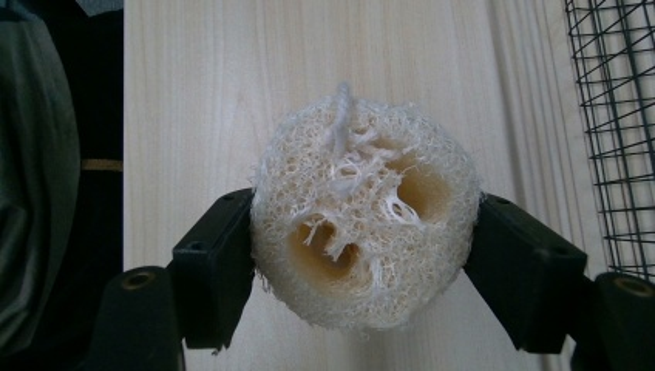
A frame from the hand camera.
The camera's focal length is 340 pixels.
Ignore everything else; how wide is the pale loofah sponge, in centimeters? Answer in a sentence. It measures about 4.9 cm.
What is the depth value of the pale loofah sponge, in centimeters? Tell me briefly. Looks like 7.0 cm.
